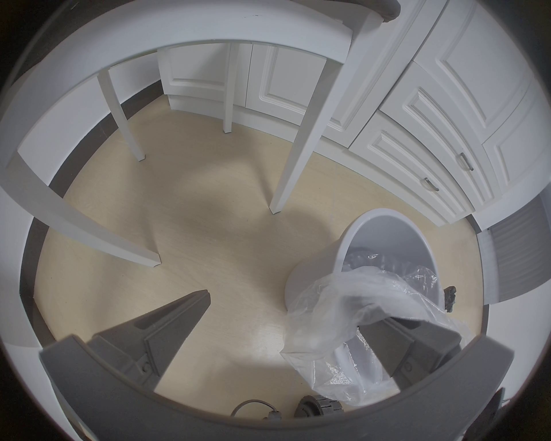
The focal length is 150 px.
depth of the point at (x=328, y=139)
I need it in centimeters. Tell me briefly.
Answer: The point at (x=328, y=139) is at a depth of 48.0 cm.
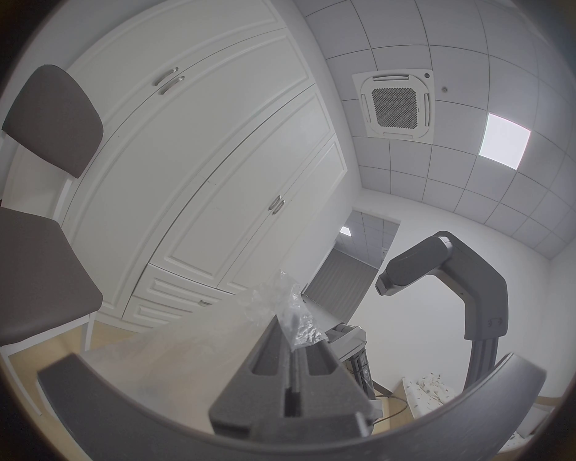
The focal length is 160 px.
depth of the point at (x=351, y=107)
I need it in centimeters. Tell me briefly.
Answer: The point at (x=351, y=107) is at a depth of 169.6 cm.
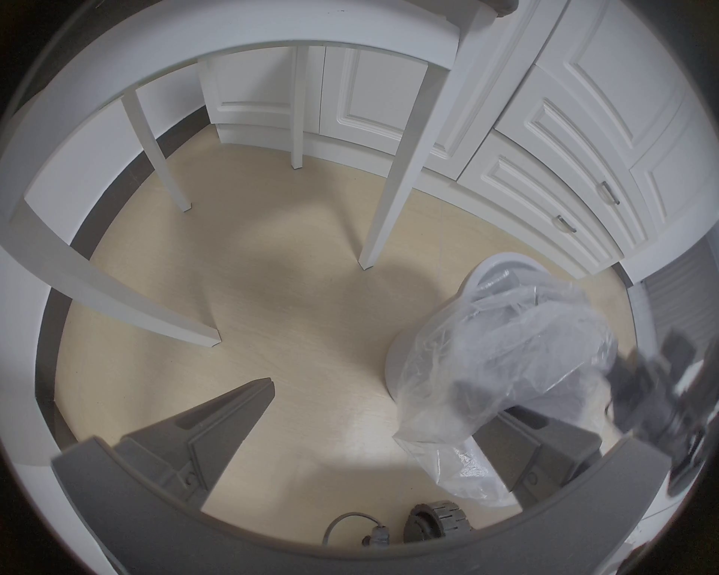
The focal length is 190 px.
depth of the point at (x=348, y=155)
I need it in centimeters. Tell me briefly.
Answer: The point at (x=348, y=155) is at a depth of 49.4 cm.
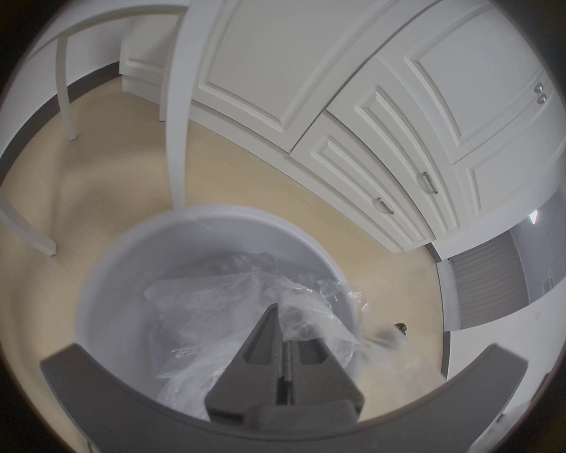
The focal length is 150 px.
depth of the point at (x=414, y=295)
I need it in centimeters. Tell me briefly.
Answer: The point at (x=414, y=295) is at a depth of 78.0 cm.
